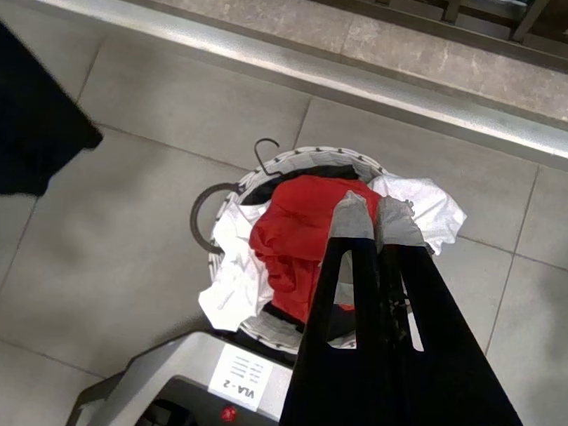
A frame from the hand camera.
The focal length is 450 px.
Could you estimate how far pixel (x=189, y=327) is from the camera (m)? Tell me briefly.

In this image, the depth of pixel (x=189, y=327) is roughly 1.139 metres.

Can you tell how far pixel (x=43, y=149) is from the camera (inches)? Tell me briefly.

The estimated depth of pixel (x=43, y=149) from the camera is 25.9 inches.

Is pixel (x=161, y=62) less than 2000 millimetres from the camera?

Yes

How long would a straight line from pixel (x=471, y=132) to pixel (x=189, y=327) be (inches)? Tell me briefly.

From pixel (x=471, y=132) to pixel (x=189, y=327) it is 32.7 inches.

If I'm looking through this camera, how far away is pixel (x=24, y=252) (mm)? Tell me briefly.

From the lens, pixel (x=24, y=252) is about 1243 millimetres away.

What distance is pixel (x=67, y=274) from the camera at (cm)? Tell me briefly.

Pixel (x=67, y=274) sits 121.4 centimetres from the camera.

